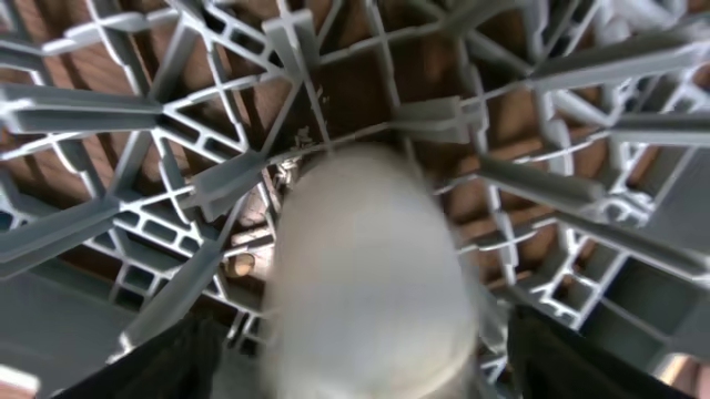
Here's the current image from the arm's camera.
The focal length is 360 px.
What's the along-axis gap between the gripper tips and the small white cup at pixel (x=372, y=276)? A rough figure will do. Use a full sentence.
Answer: The forward offset of the small white cup at pixel (x=372, y=276) from the gripper's fingertips along the gripper's axis is 1 cm.
